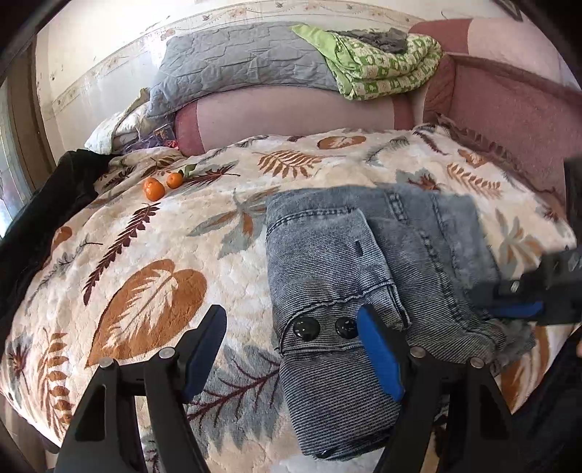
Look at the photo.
1. Depth estimate for the point at <230, 407>, please. Measure in cm. Reply in plain English.
The point at <230, 407> has a depth from the camera of 11.2 cm.
2. Depth estimate for the point at <349, 231>, please. Measure in cm. Reply in plain English.
The point at <349, 231> has a depth from the camera of 15.5 cm.
3. Depth estimate for the point at <310, 292>, please. Measure in cm. Reply in plain English.
The point at <310, 292> has a depth from the camera of 13.2 cm.
4. Depth estimate for the point at <229, 366>, please. Measure in cm. Reply in plain English.
The point at <229, 366> has a depth from the camera of 13.4 cm.
5. Depth estimate for the point at <368, 145>, please. Measure in cm. Reply in plain English.
The point at <368, 145> has a depth from the camera of 44.6 cm.
6. Depth estimate for the point at <262, 275>, please. Measure in cm. Reply in plain English.
The point at <262, 275> has a depth from the camera of 19.7 cm.
